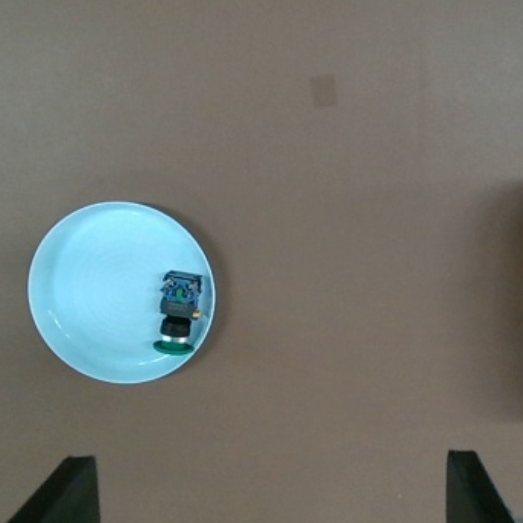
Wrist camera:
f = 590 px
Q1. Measure the width of the light blue plate from the image. (Unit: cm)
A1. 18.5cm

